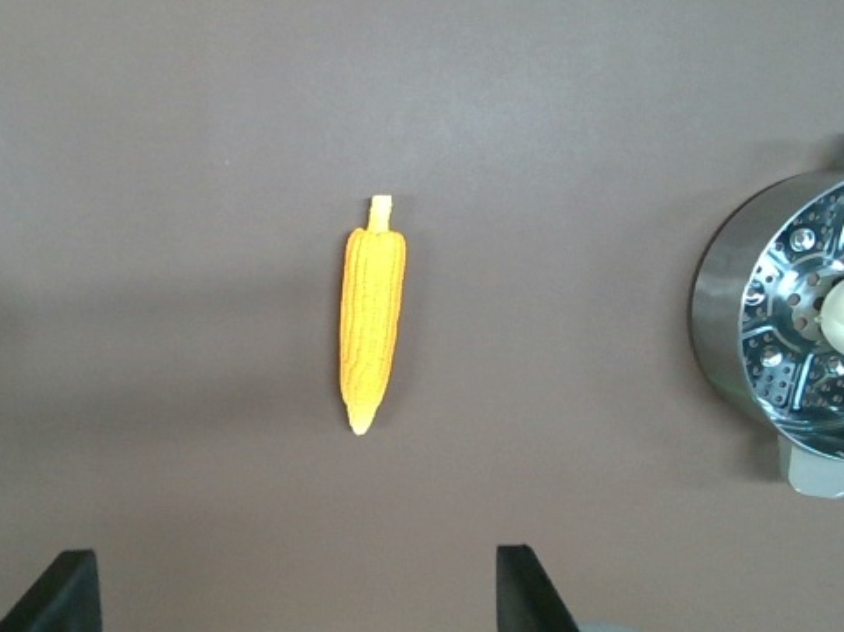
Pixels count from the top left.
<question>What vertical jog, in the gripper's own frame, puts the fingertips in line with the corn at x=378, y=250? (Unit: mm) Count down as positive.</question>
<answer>-62</answer>
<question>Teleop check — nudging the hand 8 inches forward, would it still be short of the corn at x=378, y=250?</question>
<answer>Yep</answer>
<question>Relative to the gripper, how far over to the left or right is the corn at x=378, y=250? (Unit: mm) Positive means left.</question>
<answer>-42</answer>
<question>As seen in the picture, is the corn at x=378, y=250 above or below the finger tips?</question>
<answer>Above</answer>
